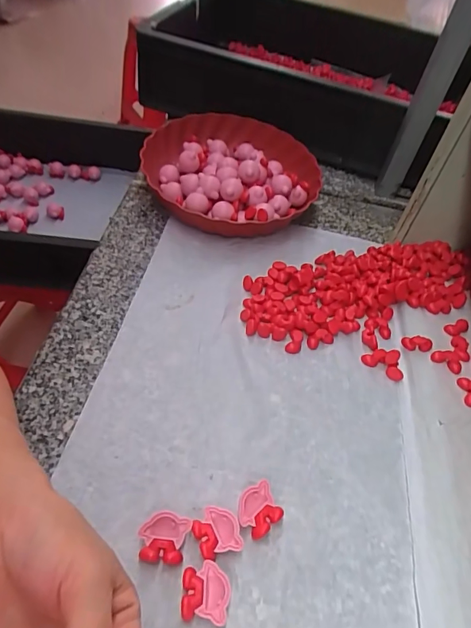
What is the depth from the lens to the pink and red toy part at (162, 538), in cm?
32.2
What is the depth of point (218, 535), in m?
0.323
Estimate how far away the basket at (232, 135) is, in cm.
60.9
